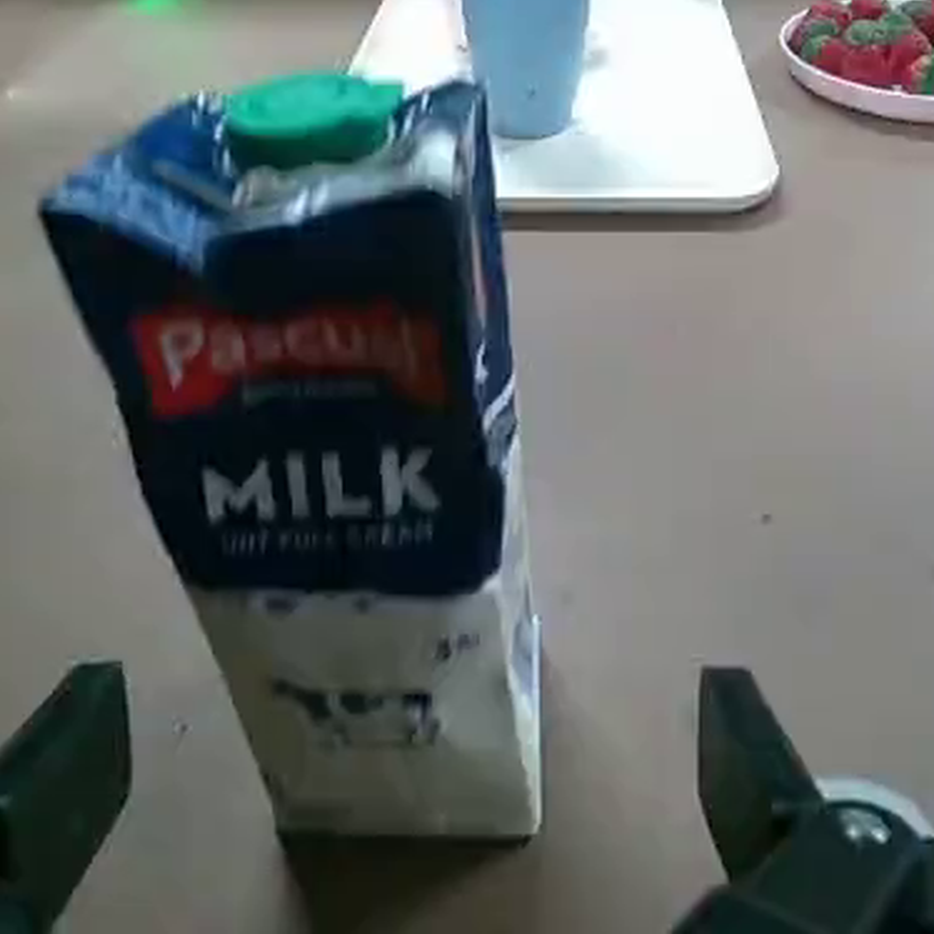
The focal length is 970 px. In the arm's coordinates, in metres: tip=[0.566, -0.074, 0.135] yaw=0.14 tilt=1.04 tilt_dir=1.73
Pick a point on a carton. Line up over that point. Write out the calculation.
Carton: at (333, 463)
Spot straight below the gripper: below the picture
Offset right in the picture: about -0.016 m
Offset up in the picture: about 0.034 m
Picture right, in the arm's axes = (cos(yaw), sin(yaw)) = (cos(0.14), sin(0.14)) = (0.990, 0.140)
Picture up, in the arm's axes = (-sin(yaw), cos(yaw)) = (-0.140, 0.990)
Move = offset right * picture right + offset up * picture up = -0.016 * (0.990, 0.140) + 0.034 * (-0.140, 0.990) = (-0.021, 0.031) m
Target = tip + move = (0.566, -0.074) + (-0.021, 0.031) = (0.545, -0.043) m
Distance to move = sqrt((-0.021)^2 + 0.031^2) = 0.037 m
Lined up already (within 0.02 m)? 0.037 >= 0.02, so no
